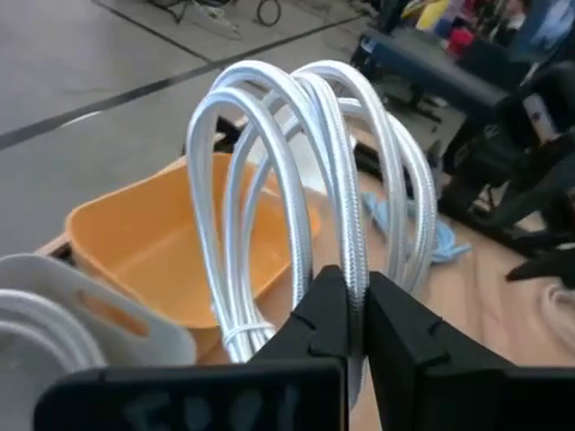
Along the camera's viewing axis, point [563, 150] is 8.7 inches out.
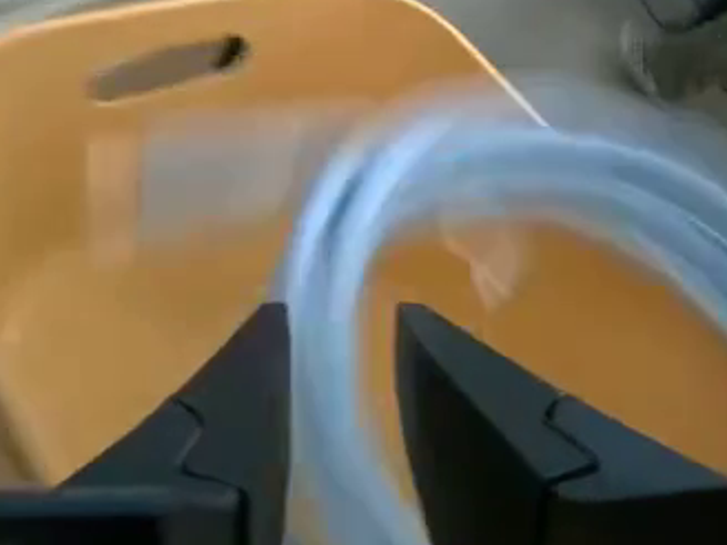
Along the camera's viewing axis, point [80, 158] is 6.8 inches out.
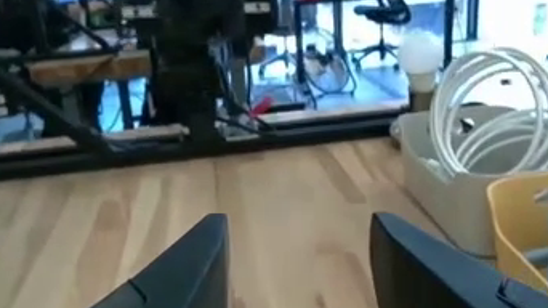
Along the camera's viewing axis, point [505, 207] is 16.2 inches out.
